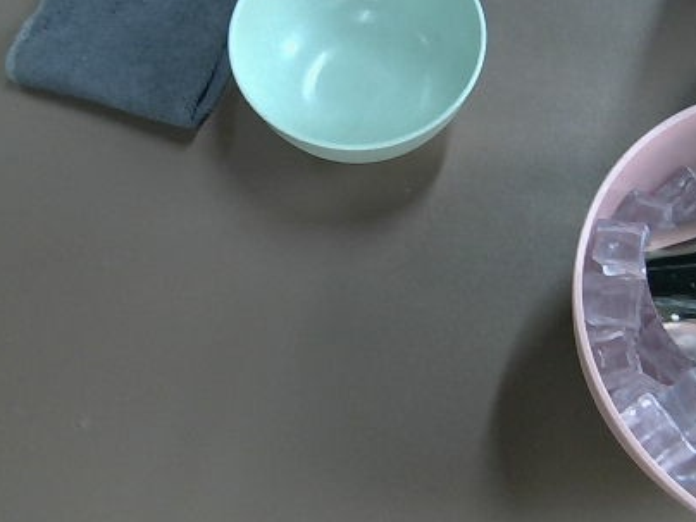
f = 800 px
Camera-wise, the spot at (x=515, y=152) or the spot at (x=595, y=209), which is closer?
The spot at (x=595, y=209) is the nearer one.
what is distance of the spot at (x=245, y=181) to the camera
17.8 in or so.
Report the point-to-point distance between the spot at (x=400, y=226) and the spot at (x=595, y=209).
Approximately 5.1 in.
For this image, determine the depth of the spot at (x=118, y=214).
I'd estimate 17.8 in.
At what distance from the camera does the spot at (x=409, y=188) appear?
It's roughly 17.5 in from the lens.
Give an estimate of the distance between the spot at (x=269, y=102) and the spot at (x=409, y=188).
I'd say 3.5 in.
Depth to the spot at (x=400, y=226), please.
It's 17.2 in away.
